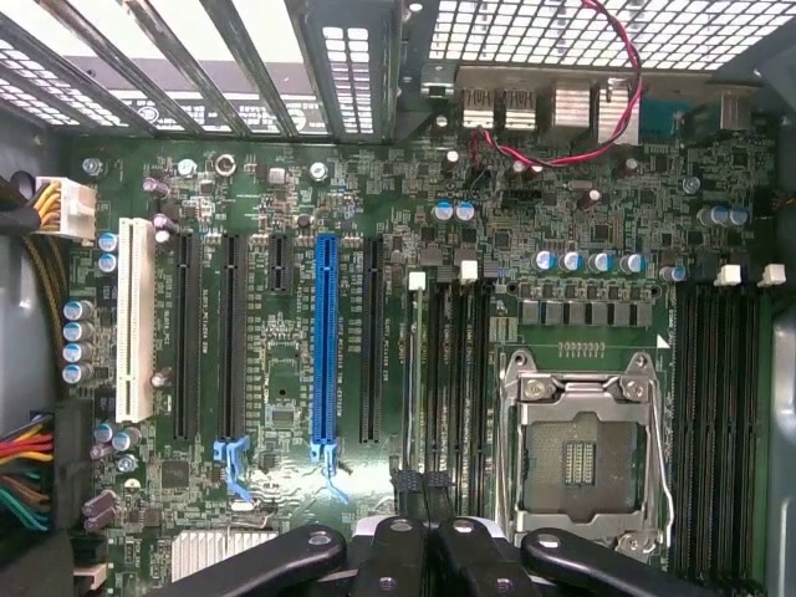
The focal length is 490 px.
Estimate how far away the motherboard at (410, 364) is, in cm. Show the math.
True span ≈ 27.3 cm
Opposite edges: (86, 367), (690, 362)
Span in the image = √((690 − 86)² + (367 − 362)²) = 604 px
Depth = focal length × true span ÷ span in the image = 490 × 27.3 ÷ 604 = 22.1 cm
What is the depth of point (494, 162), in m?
0.22
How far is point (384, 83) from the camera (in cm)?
16.1
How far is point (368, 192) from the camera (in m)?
0.22
